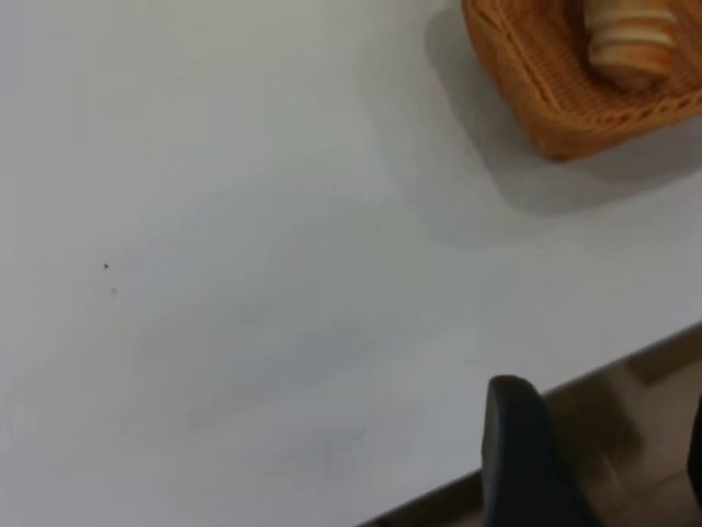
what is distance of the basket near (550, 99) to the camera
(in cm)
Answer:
Around 40 cm.
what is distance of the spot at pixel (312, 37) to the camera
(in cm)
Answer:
Around 55 cm.
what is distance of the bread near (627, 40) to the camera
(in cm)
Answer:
Around 46 cm.
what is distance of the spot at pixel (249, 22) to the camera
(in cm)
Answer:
Around 56 cm.
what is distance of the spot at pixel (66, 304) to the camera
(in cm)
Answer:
Around 46 cm.
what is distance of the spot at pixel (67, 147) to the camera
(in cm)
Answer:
Around 52 cm.
